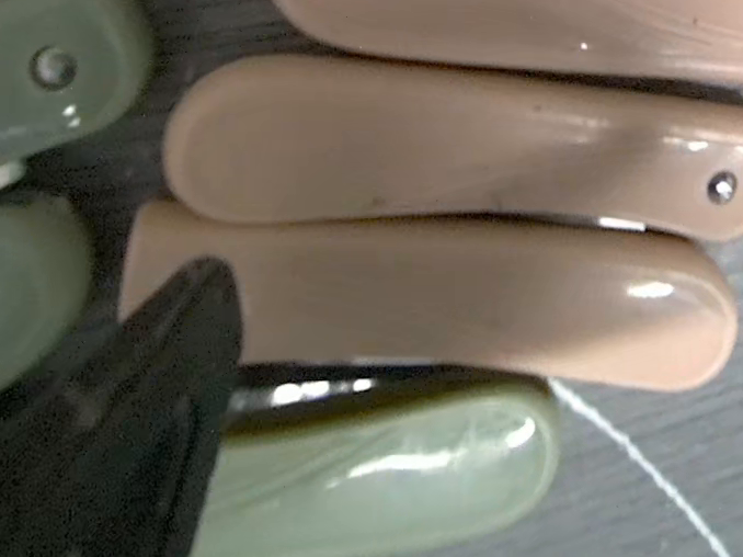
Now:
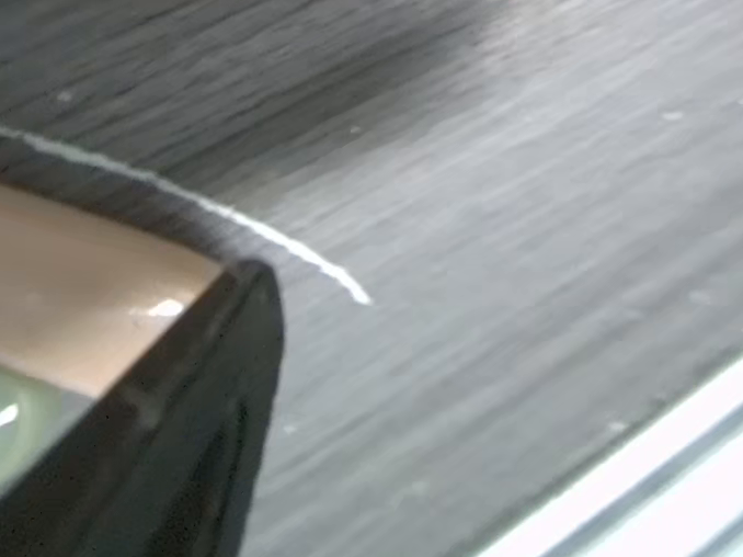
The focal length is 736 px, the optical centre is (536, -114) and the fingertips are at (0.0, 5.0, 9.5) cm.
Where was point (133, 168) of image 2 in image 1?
[615, 430]
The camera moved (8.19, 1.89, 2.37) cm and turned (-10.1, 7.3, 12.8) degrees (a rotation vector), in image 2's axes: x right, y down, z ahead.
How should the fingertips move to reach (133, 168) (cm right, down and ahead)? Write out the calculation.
In image 1: (615, 430)
Lens distortion: small
With the camera's turn undone = (615, 430) rotated by (10.1, -7.3, -12.8) degrees = (610, 229)
Parallax in x = 610 − 133 = 477 px
Pixels from centre = 610 − 536 = 74 px
Depth = (focal length × move right − pixels from centre × move ahead) ÷ parallax = (736 × 8.19 − 74 × 2.37) ÷ 477 = (6027.84 − 175.38) ÷ 477 = 5852.46 ÷ 477 = 12.3 cm
Right of the camera ≈ -6.8 cm
Down from the camera ≈ 4.4 cm
From the fingertips = (right, down, depth) − fingertips = (-6.8, 4.4, 12.3) − (0.0, 5.0, 9.5) = (-6.8, -0.6, 2.8) cm
Between the fingers? no
